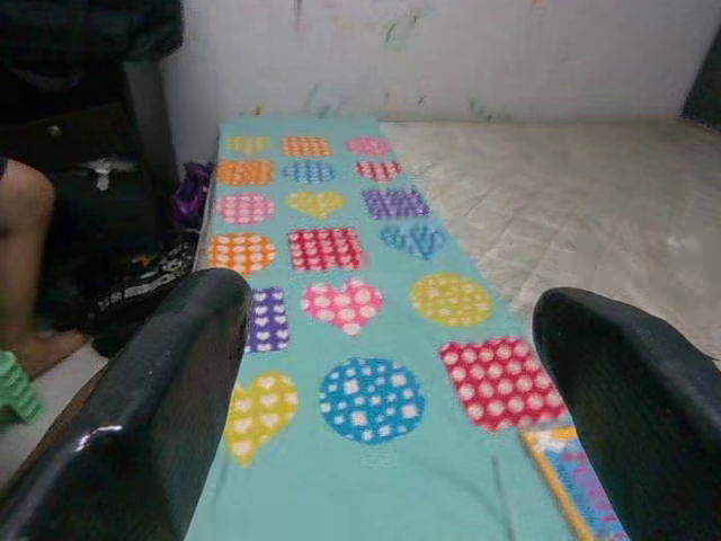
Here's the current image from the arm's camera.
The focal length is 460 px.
camera depth of the blanket seen at (339, 327): 66.7cm.
nearer the camera, point (373, 497) or point (82, 106): Point (373, 497).
nearer of point (188, 300) and point (424, 389): Point (188, 300).
the blanket seen at (339, 327)–point (188, 300) distance: 59.1cm.
sensor-to-point (469, 219) distance: 97.3cm.
estimated 3D distance, point (469, 219) to point (424, 389): 49.3cm.
point (623, 321) range from camera: 7.6cm.
point (82, 106)–point (214, 510) distance: 89.5cm.
